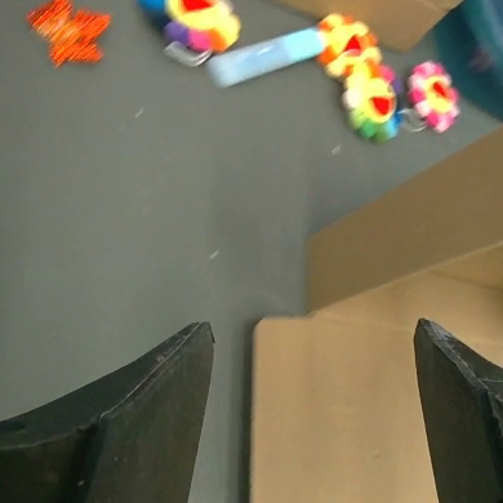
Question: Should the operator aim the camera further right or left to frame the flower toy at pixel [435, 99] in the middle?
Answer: right

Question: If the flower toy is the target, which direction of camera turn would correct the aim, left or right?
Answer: right

